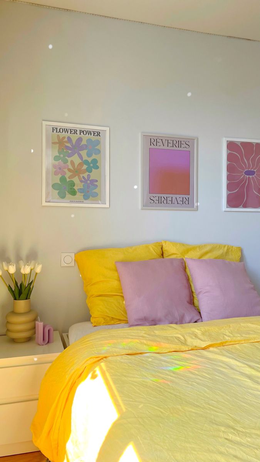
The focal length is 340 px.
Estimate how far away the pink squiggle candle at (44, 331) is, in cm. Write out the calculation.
Edges: (42, 321), (42, 345)
True size ≈ 13.5 cm
Size in the image = 345 - 321 = 24 px
Distance from the camera = focal length · true size / size in the image = 340 · 13.5 / 24 = 191.2 cm
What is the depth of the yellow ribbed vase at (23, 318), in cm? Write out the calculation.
Edges: (21, 300), (21, 342)
True size ≈ 24.3 cm
Size in the image = 342 - 300 = 42 px
Distance from the camera = focal length · true size / size in the image = 340 · 24.3 / 42 = 196.7 cm
